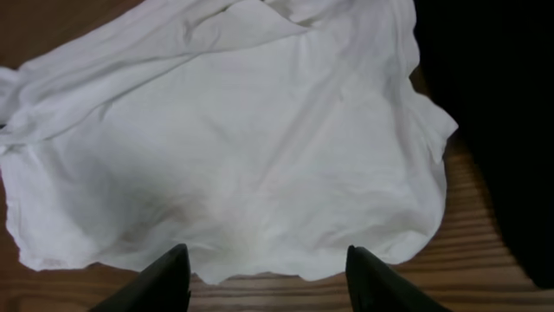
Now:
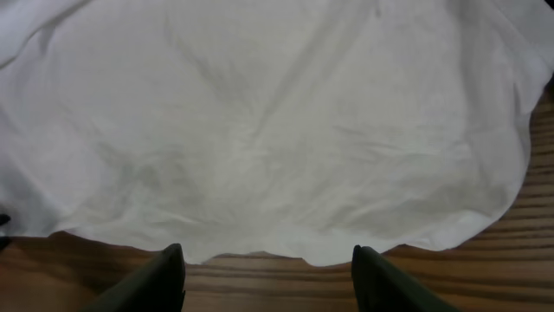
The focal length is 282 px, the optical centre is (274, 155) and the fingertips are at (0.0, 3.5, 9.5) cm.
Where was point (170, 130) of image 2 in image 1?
[194, 178]
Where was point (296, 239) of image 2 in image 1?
[292, 259]
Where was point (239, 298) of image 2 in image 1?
out of view
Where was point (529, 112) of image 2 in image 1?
[440, 163]
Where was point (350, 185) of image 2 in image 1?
[329, 216]
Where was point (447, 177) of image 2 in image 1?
[395, 207]
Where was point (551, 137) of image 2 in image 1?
[459, 179]
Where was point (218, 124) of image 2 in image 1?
[231, 173]
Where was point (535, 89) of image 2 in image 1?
[438, 149]
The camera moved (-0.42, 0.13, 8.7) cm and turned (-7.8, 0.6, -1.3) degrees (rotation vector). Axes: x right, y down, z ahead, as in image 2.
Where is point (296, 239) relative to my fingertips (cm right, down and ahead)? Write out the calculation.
Match in image 1: (292, 259)
Lens distortion: small
Without the rotation = (292, 259) rotated by (7.8, -0.6, 1.3) degrees = (287, 218)
Parallax in y = 218 − 239 = -21 px
Pixels from centre = 218 − 155 = 63 px
Depth = (focal length × move down − pixels from centre × move ahead) ÷ parallax = (282 × 0.13 − 63 × 8.7) ÷ (-21) = (36.66 − 548.1) ÷ (-21) = -511.44 ÷ (-21) = 24.4 cm
Right of the camera = (x − centre x) × depth ÷ focal length = (296 − 274) × 24.4 ÷ 282 = 1.9 cm
Down from the camera = (y − centre y) × depth ÷ focal length = (239 − 155) × 24.4 ÷ 282 = 7.3 cm
From the fingertips = (right, down, depth) − fingertips = (1.9, 7.3, 24.4) − (0.0, 3.5, 9.5) = (1.9, 3.8, 14.9) cm
If I closed now, would that point be between the fingertips? no
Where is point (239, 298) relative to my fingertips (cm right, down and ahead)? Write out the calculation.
Match in image 1: out of view, so can't triangulate
Depth by eye ≈ 29.9 cm
Right of the camera = (x − centre x) × depth ÷ focal length = (239 − 274) × 29.9 ÷ 282 = -3.7 cm
Down from the camera = (y − centre y) × depth ÷ focal length = (298 − 155) × 29.9 ÷ 282 = 15.2 cm
From the fingertips = (right, down, depth) − fingertips = (-3.7, 15.2, 29.9) − (0.0, 3.5, 9.5) = (-3.7, 11.7, 20.4) cm
If I closed now, would that point be between the fingertips? no
